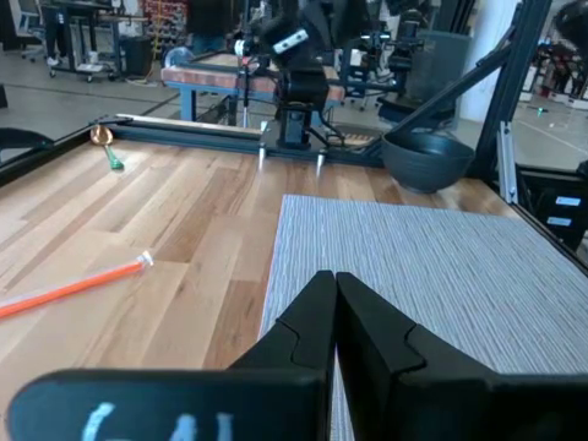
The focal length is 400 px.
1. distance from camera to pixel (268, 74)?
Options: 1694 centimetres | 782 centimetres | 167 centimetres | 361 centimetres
167 centimetres
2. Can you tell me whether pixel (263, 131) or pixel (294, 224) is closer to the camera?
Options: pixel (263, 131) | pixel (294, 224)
pixel (294, 224)
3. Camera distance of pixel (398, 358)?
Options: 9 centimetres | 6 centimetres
6 centimetres
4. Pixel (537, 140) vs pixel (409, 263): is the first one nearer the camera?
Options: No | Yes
No
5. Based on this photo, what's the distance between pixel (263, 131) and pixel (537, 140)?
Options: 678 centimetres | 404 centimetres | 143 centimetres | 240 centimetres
404 centimetres
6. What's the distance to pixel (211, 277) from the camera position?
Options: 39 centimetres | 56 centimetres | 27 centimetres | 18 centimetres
39 centimetres
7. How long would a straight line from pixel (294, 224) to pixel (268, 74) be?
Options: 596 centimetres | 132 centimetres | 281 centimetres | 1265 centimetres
132 centimetres
